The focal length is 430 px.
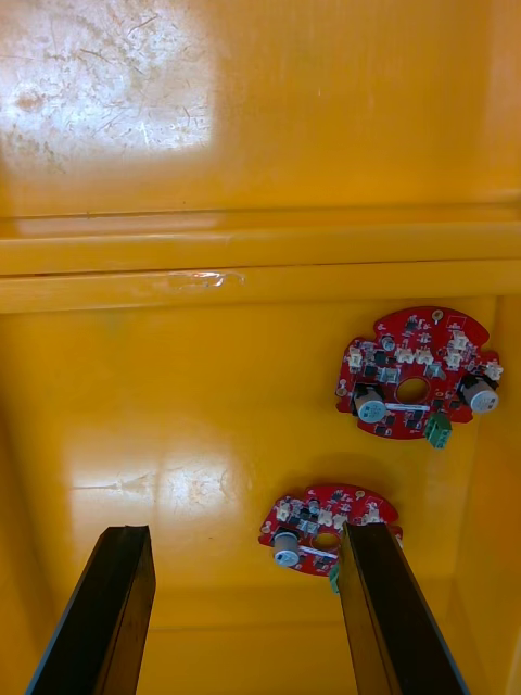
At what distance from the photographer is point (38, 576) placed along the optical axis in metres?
0.303

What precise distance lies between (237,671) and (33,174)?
14.38 inches

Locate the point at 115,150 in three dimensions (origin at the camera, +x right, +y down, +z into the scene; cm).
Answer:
(-6.9, -9.6, 21.8)

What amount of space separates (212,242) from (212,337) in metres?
0.088

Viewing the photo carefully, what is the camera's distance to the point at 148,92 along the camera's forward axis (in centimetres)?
20.9

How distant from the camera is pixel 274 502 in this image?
288mm

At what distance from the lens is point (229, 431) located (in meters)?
0.270

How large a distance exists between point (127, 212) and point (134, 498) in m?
0.186

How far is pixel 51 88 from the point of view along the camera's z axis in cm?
20.8

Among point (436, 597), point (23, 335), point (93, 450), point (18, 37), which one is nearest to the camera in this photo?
point (18, 37)

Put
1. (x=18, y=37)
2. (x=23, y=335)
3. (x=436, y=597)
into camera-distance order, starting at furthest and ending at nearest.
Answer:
1. (x=436, y=597)
2. (x=23, y=335)
3. (x=18, y=37)

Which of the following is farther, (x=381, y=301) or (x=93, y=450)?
(x=93, y=450)

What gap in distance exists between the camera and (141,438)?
27.1 cm

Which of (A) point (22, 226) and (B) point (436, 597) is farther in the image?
(B) point (436, 597)

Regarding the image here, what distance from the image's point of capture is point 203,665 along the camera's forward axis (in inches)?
12.55

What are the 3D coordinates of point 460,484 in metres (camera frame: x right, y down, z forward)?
(0.142, 0.100, 0.286)

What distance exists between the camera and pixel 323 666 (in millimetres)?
317

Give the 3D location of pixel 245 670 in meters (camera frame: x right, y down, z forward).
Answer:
(-0.003, 0.251, 0.317)

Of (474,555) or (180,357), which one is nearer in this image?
(180,357)

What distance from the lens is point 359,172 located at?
0.222 meters

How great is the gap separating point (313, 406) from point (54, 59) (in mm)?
230
